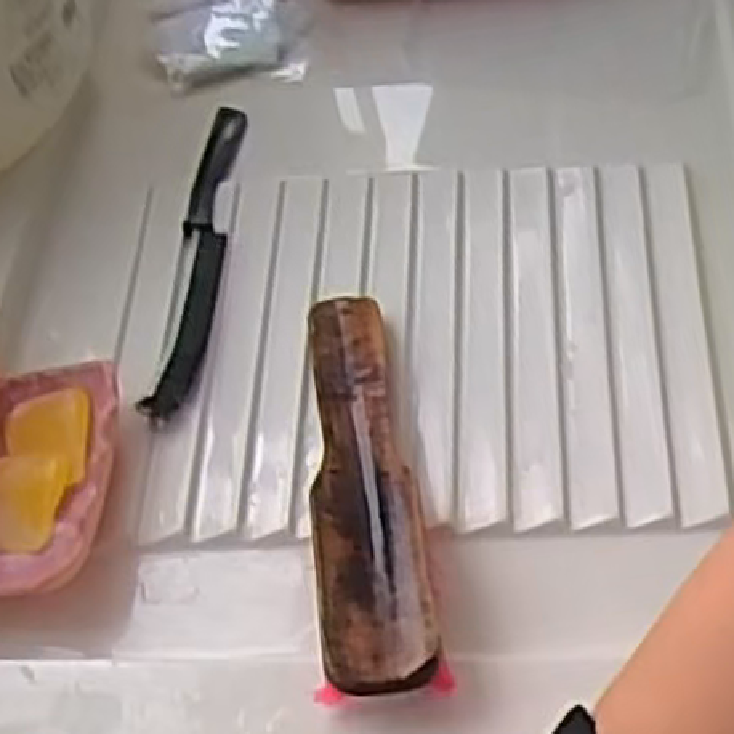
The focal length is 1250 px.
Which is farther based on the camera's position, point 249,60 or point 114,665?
point 249,60

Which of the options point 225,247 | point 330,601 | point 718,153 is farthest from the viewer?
point 718,153

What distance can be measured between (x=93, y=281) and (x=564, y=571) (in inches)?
15.37

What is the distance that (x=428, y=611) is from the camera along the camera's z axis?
1.638 ft

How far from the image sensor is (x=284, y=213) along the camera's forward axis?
2.365ft

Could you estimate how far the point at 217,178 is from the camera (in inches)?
29.10

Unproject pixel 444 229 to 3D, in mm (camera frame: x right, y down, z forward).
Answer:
(46, -81, 740)

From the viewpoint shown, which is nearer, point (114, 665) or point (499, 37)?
point (114, 665)

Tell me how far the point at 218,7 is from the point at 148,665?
1.432 ft

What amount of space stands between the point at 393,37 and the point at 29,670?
47.2cm

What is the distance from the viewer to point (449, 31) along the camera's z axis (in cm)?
82.4

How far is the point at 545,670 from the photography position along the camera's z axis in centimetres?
51.1

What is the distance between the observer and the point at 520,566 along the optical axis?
0.548m

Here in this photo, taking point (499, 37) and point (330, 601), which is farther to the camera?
point (499, 37)

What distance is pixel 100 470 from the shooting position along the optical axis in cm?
58.6

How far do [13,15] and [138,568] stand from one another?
312 mm

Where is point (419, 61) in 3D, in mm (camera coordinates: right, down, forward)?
(35, -200, 830)

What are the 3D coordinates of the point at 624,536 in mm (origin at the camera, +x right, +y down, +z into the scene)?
(116, 76, 555)

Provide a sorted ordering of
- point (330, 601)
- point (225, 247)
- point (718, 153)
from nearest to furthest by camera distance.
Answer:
1. point (330, 601)
2. point (225, 247)
3. point (718, 153)

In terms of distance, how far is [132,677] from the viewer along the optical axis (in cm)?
53.6

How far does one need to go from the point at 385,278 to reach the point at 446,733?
33.7cm

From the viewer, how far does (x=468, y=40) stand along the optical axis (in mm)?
830

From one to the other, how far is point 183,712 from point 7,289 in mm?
353
